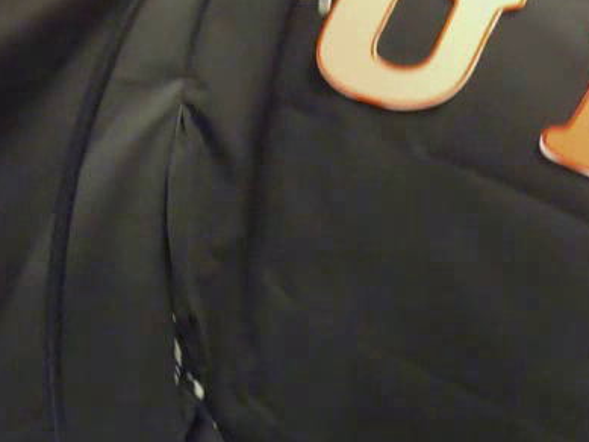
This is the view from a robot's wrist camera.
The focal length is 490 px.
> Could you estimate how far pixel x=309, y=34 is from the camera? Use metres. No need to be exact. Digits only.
0.84
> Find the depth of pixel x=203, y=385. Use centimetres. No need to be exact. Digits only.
101
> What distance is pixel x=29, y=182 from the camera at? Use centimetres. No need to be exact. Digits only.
72
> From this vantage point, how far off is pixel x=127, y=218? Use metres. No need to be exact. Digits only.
0.86
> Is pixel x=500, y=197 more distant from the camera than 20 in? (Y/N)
Y
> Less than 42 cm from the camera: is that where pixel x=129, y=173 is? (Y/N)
N
